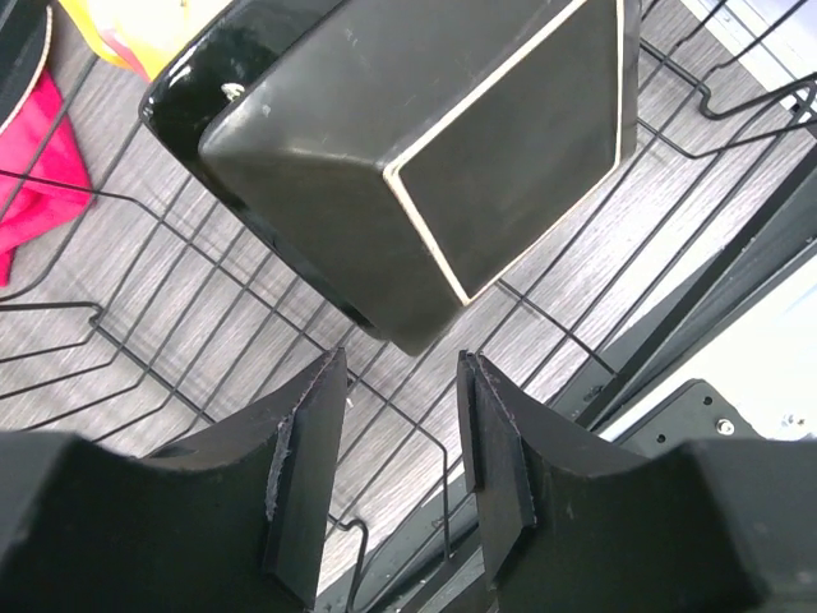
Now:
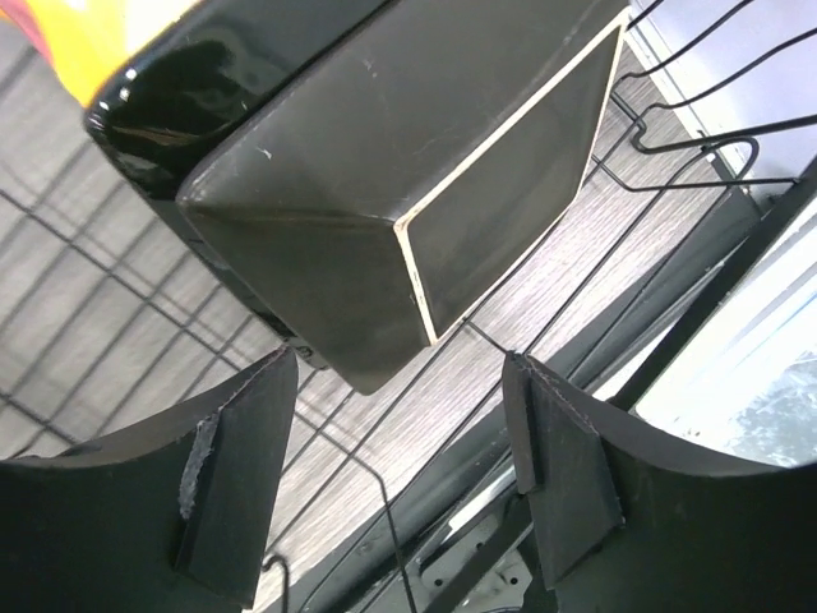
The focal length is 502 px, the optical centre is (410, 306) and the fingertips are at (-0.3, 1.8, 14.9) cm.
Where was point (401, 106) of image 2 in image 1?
[382, 69]
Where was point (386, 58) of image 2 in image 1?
[365, 26]
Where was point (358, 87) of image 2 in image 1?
[340, 52]
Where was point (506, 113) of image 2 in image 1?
[488, 69]
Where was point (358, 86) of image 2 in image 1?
[340, 51]
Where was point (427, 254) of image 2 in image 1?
[433, 207]
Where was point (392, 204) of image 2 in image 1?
[380, 152]
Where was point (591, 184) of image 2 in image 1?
[655, 157]
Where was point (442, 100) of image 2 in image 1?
[420, 64]
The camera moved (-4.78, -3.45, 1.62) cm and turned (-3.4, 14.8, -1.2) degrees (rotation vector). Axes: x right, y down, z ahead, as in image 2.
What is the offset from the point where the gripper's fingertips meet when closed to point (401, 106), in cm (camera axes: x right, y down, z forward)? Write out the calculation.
Match in image 1: (382, 69)
Lens distortion: small
With the camera's turn undone = (382, 69) rotated by (3.4, -14.8, 1.2) degrees = (250, 16)
Parallax in x = 250 - 401 = -151 px
Pixels from centre = 250 - 410 = -160 px
Depth = (focal length * move right - pixels from centre * move ahead) / parallax = (502 * (-4.78) - (-160) * 1.62) / (-151) = (-2399.56 - (-259.2)) / (-151) = -2140.36 / (-151) = 14.2 cm
Right of the camera = (x - centre x) * depth / focal length = (401 - 410) * 14.2 / 502 = -0.3 cm
Down from the camera = (y - centre y) * depth / focal length = (106 - 306) * 14.2 / 502 = -5.7 cm
From the fingertips = (right, down, depth) - fingertips = (-0.3, -5.7, 14.2) - (-0.3, 1.8, 14.9) = (0.0, -7.5, -0.7) cm
Would the fingertips close on that exact spot? no
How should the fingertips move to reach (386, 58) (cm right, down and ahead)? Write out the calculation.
Match in image 1: (365, 26)
Lens distortion: small
With the camera's turn undone = (365, 26) rotated by (3.4, -14.8, 1.2) degrees = (231, -35)
Parallax in x = 231 - 386 = -155 px
Pixels from centre = 231 - 410 = -179 px
Depth = (focal length * move right - pixels from centre * move ahead) / parallax = (502 * (-4.78) - (-179) * 1.62) / (-155) = (-2399.56 - (-289.98)) / (-155) = -2109.58 / (-155) = 13.6 cm
Right of the camera = (x - centre x) * depth / focal length = (386 - 410) * 13.6 / 502 = -0.7 cm
Down from the camera = (y - centre y) * depth / focal length = (58 - 306) * 13.6 / 502 = -6.7 cm
From the fingertips = (right, down, depth) - fingertips = (-0.7, -6.7, 13.6) - (-0.3, 1.8, 14.9) = (-0.4, -8.5, -1.3) cm
Would the fingertips close on that exact spot? no
